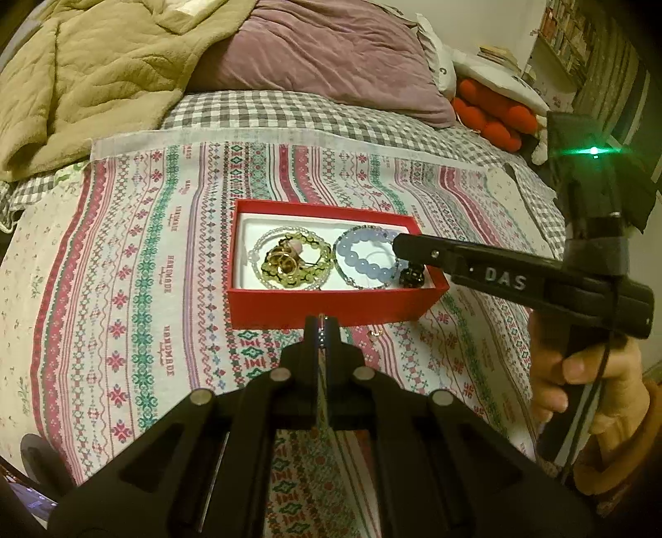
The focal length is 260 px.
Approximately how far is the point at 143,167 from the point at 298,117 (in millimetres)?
257

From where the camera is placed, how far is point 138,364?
0.14 meters

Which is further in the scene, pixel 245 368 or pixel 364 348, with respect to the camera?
pixel 364 348

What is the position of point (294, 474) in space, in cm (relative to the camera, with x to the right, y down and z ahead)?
(-1.8, 14.5, 12.7)

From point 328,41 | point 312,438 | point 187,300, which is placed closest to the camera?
point 312,438

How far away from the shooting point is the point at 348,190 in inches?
13.55

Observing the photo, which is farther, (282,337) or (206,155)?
(206,155)

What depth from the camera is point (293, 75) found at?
47.2 centimetres

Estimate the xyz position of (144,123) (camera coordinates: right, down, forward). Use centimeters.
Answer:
(-25.8, -20.2, 26.5)

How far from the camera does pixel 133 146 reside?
0.25 metres

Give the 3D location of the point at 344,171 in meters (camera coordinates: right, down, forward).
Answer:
(0.035, -0.136, 0.370)

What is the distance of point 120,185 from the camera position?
257 mm

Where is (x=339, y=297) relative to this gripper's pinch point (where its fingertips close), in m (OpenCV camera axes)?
(0.013, -0.010, 0.042)

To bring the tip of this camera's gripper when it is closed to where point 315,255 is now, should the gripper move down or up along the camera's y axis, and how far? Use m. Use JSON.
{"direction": "up", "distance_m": 0.039}

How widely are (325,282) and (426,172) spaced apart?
13.63 inches

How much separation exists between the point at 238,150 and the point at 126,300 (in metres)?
0.24

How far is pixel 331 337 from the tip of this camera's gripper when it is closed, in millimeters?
30

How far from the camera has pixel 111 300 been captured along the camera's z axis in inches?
6.53

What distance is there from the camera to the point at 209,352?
168 mm

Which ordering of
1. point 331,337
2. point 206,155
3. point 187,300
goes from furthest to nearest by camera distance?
1. point 206,155
2. point 187,300
3. point 331,337

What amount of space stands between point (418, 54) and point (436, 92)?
0.536 feet

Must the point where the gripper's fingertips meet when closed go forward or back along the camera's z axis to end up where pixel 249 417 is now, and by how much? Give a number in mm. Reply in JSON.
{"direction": "back", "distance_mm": 72}

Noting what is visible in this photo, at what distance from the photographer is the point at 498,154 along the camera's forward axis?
2.075 ft

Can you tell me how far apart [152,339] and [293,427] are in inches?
6.08

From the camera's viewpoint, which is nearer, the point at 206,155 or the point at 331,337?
the point at 331,337

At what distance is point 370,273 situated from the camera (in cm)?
21.1

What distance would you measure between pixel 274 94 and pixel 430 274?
1.453 ft
